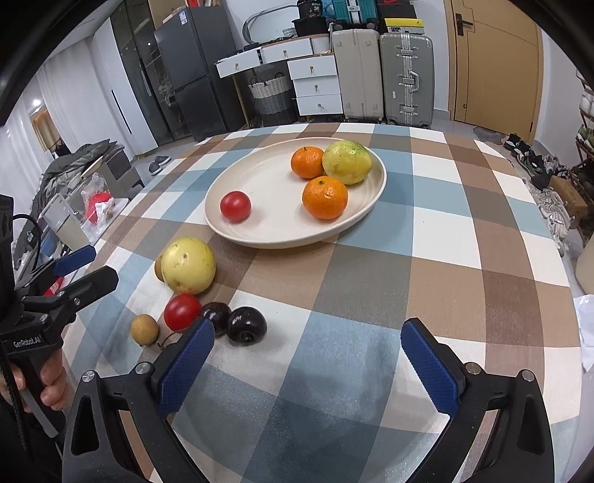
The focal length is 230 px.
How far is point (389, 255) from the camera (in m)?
0.19
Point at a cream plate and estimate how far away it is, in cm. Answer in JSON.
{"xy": [279, 222], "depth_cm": 23.9}
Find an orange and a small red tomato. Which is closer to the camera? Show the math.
Orange: at (325, 197), depth ≈ 20.3 cm
Small red tomato: at (236, 205), depth ≈ 23.3 cm
Depths: 20.3 < 23.3
Closer to the camera: orange
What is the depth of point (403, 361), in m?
0.14
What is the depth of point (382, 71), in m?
1.18
